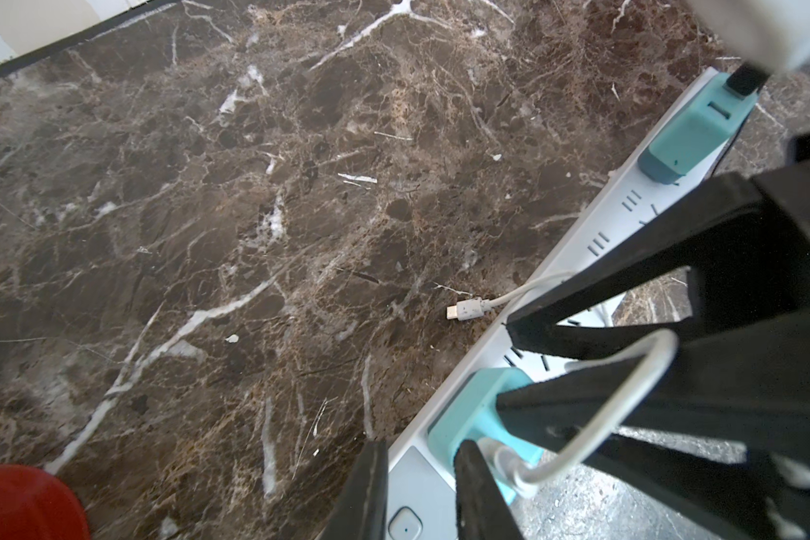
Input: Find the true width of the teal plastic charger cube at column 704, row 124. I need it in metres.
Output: Looks like 0.027m.
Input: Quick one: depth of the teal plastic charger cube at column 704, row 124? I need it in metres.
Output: The teal plastic charger cube at column 704, row 124 sits about 0.176m away.
